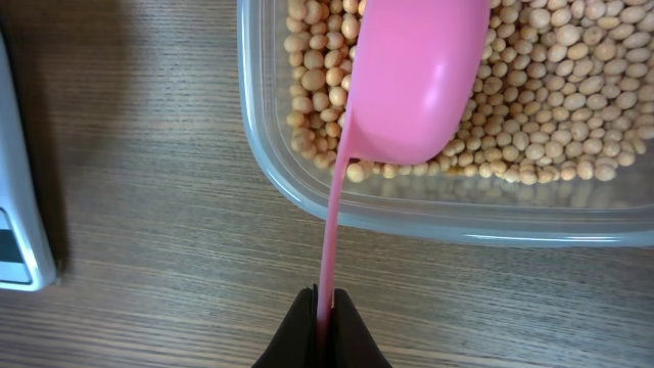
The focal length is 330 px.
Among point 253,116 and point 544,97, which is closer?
point 253,116

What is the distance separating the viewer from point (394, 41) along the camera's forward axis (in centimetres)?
10.4

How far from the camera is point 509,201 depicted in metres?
0.12

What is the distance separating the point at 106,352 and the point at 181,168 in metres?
0.15

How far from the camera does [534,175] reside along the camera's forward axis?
132 millimetres

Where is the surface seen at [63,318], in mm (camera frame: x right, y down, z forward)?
(-184, 96, 233)

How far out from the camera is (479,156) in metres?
0.14

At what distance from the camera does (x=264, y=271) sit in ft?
0.66

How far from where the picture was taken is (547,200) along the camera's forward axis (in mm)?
119

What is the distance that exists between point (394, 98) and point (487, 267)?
12.4cm

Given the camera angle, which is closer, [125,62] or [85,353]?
[125,62]

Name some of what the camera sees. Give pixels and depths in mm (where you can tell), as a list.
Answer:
- clear plastic container (296, 194)
- pink scoop (415, 83): 106 mm

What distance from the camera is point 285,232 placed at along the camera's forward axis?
0.636 ft

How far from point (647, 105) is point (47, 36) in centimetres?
29.1

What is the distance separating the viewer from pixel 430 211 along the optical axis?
0.11 m

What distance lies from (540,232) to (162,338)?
9.17 inches

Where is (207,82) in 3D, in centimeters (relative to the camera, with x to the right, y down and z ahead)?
(-6.3, -5.5, 18.1)
